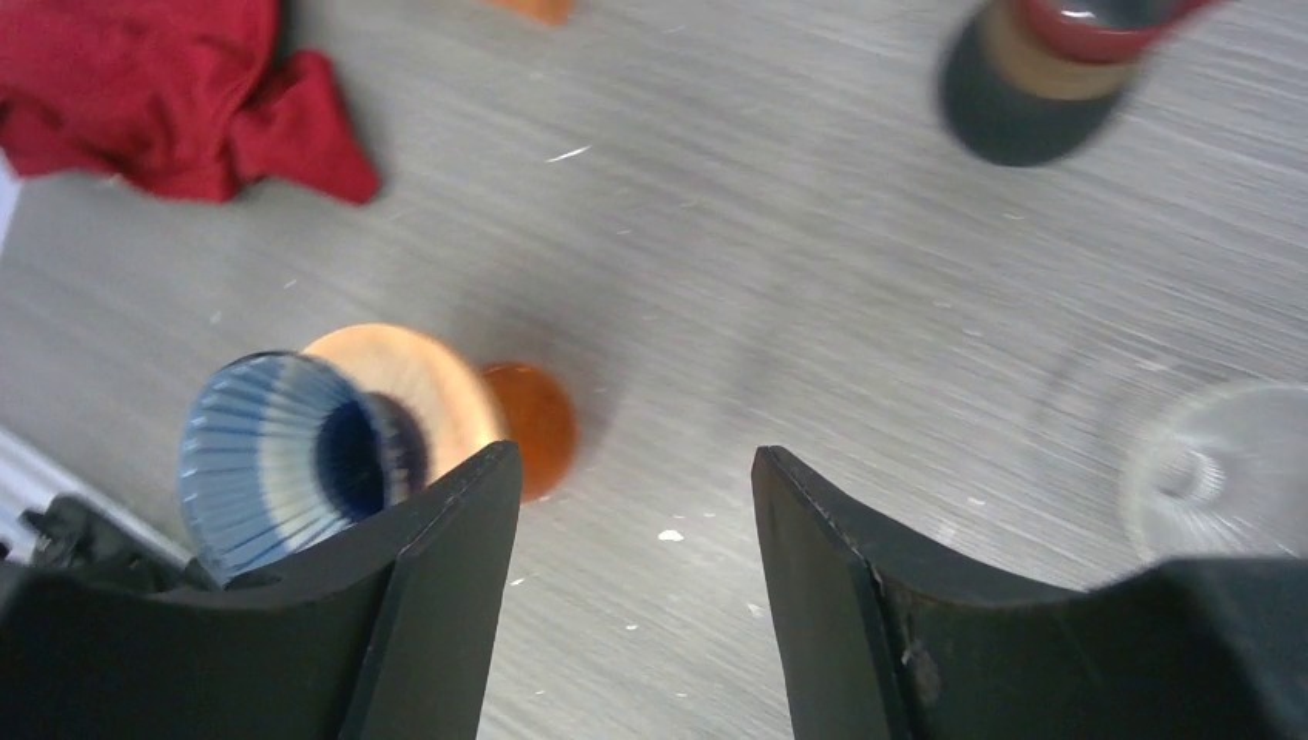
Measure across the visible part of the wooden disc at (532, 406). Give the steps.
Real size ≈ 8.0 cm
Edges: (518, 362), (557, 482)
Size in the image = √((557 − 518)² + (482 − 362)²) = 126 px
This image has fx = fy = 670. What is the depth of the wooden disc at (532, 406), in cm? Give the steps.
Distance from the camera = focal length × real size / size in the image = 670 × 8.0 / 126 = 42.5 cm
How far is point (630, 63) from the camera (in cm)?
40.2
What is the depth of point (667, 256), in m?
0.40
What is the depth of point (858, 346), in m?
0.37
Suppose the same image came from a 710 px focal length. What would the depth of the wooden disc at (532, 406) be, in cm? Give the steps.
Distance from the camera = focal length × real size / size in the image = 710 × 8.0 / 126 = 45.1 cm
